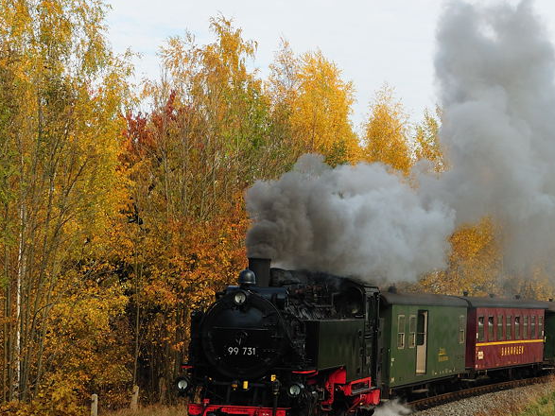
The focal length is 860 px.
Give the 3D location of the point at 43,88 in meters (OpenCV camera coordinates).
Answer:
(-4.82, -2.47, 18.14)

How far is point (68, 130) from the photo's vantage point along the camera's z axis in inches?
735

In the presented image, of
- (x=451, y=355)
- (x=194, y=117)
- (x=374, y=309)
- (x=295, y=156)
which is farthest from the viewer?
(x=295, y=156)

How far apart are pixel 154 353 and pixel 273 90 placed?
39.9 ft

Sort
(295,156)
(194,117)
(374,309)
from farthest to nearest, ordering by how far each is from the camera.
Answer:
(295,156)
(194,117)
(374,309)

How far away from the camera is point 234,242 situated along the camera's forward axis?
2383cm

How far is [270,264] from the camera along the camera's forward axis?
1633 centimetres

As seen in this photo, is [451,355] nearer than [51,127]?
No

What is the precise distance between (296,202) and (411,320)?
375cm

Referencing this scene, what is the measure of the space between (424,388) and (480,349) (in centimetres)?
297

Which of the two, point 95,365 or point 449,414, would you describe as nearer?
point 449,414

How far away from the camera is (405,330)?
18459 mm

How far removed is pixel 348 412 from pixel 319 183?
16.0 ft

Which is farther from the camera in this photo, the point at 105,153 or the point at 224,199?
the point at 224,199

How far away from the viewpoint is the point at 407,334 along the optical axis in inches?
731

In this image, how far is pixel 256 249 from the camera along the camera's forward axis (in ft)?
56.4

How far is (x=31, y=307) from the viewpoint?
18917mm

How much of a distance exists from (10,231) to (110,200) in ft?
13.2

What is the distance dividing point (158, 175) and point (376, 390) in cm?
1298

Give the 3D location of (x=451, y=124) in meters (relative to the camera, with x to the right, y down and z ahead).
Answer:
(5.13, -2.47, 24.98)

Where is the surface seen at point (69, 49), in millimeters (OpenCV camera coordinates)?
(-4412, -3378, 18645)

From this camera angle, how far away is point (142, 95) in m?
29.0

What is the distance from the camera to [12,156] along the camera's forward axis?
17.4 meters
